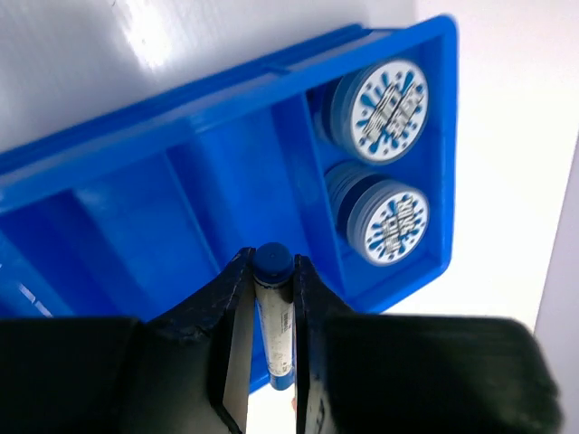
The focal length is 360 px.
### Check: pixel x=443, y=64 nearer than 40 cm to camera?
yes

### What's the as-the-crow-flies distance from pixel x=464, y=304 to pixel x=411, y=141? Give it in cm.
About 38.3 cm, straight-line.

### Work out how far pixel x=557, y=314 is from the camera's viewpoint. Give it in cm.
Pixel x=557, y=314 sits about 65.0 cm away.

